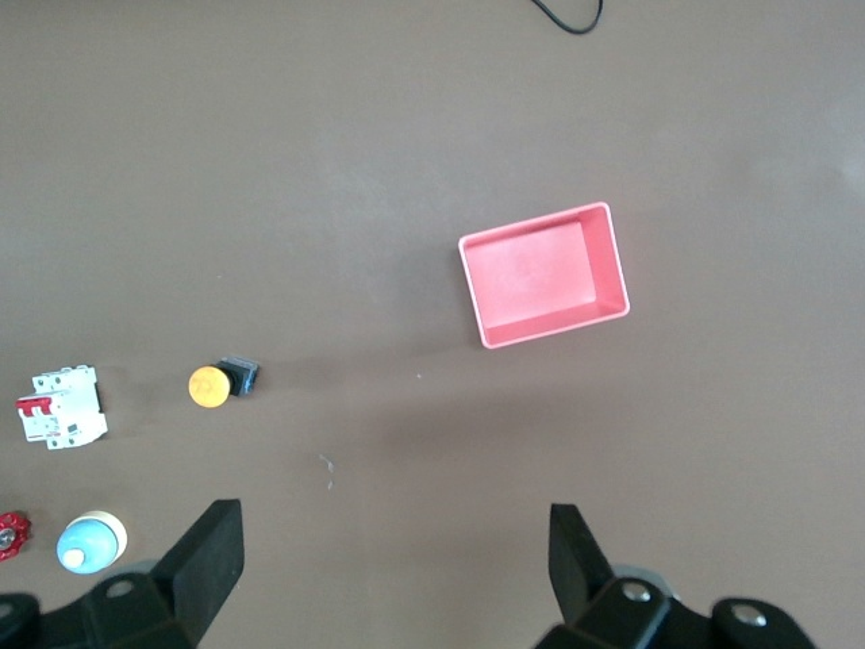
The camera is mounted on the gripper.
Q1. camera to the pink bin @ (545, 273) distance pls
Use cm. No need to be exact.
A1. 56 cm

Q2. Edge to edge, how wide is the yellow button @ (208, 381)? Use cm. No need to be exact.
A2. 4 cm

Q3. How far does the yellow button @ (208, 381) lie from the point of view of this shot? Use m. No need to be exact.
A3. 0.49 m

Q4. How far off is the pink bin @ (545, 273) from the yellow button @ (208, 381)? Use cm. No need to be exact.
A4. 35 cm

